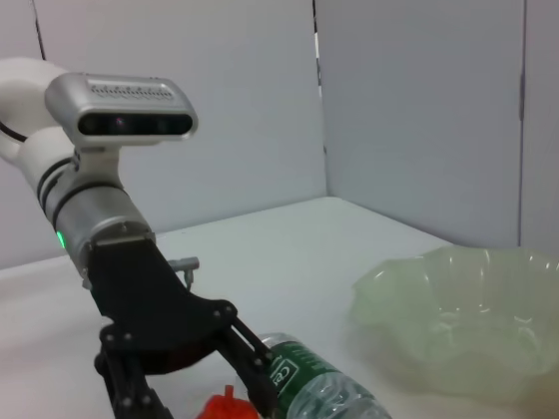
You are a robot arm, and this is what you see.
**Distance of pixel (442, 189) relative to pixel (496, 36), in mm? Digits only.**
205

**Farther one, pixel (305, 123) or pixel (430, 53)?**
pixel (305, 123)

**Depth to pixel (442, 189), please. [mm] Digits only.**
775

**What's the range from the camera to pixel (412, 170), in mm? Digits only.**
820

